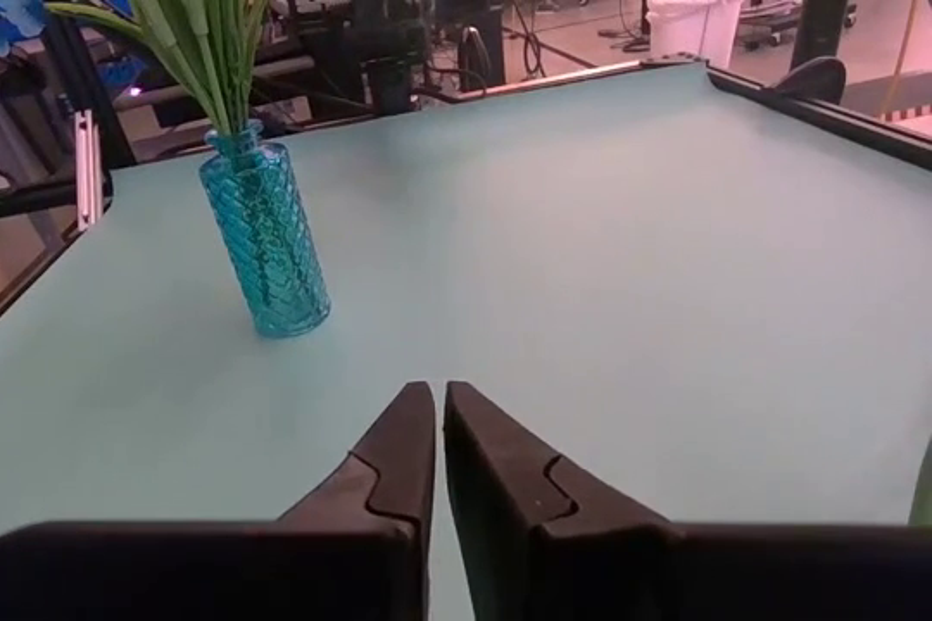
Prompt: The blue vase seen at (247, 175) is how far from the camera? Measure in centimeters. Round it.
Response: Maybe 31cm.

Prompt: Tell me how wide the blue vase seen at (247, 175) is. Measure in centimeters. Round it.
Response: Approximately 5cm.

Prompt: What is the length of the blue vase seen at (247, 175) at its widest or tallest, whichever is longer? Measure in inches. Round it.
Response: Maybe 5in.

